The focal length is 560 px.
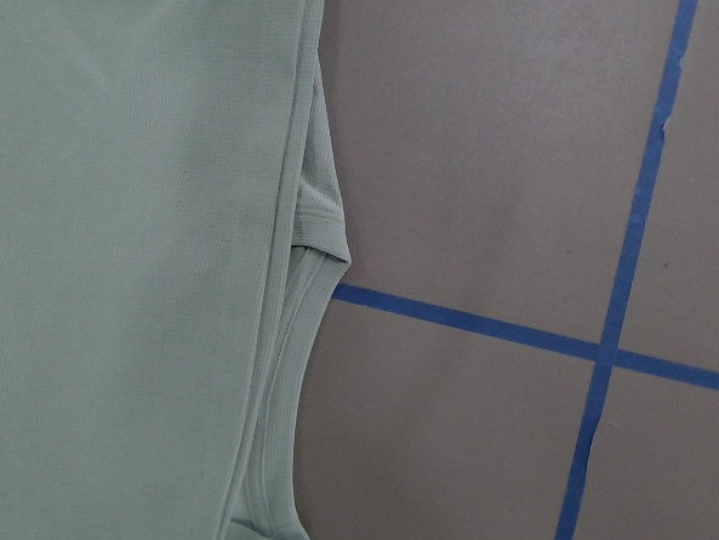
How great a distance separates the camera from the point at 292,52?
321 mm

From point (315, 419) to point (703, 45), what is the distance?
30.8cm

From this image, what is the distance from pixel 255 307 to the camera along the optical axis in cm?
31.6

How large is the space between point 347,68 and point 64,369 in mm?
234

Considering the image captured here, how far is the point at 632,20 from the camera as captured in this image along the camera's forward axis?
0.317 metres

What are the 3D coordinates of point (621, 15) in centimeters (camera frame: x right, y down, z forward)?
(15.1, -14.7, 31.8)

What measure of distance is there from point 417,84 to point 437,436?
0.657ft

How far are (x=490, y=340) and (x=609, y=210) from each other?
10.0 centimetres

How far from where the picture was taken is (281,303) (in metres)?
0.317

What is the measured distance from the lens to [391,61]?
32.1 centimetres

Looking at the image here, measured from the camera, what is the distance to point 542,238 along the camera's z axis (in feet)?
1.037

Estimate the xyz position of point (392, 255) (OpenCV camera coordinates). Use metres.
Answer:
(0.019, -0.008, 0.318)

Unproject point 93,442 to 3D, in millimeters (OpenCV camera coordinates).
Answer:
(-149, 96, 318)

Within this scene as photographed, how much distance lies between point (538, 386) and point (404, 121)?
0.168 metres

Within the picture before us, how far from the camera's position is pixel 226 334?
12.45 inches

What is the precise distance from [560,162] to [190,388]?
24.5 centimetres

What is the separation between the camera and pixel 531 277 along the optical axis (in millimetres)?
316

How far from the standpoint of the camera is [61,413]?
31.9 cm
